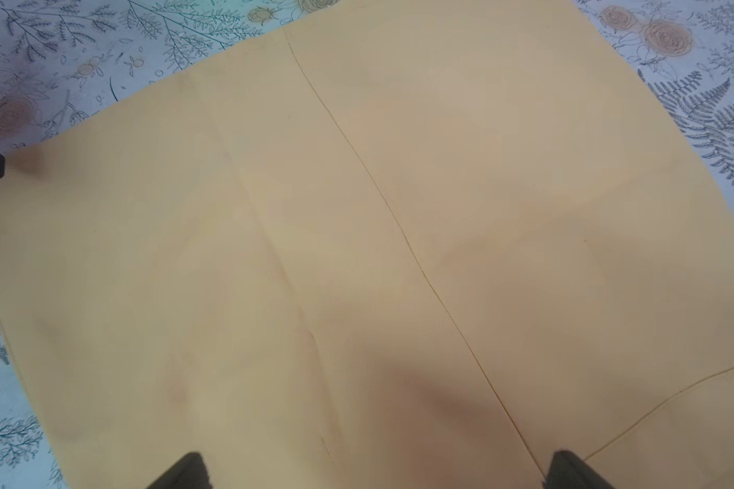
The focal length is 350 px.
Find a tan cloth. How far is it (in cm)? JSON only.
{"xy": [379, 264], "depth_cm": 22.8}
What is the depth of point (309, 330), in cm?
21.4
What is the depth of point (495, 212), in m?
0.24
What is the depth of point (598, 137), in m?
0.26
